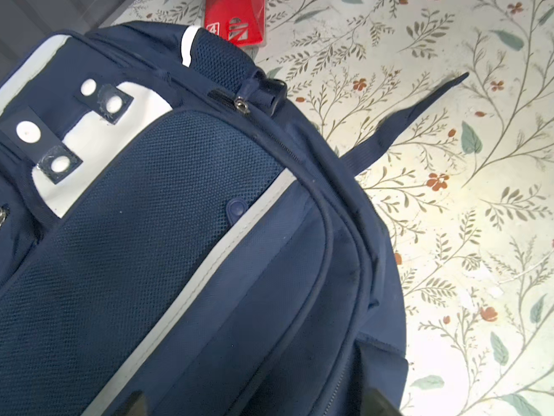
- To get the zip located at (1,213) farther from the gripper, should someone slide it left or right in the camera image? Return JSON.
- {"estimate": "left"}
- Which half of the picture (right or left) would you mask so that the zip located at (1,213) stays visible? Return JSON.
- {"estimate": "right"}
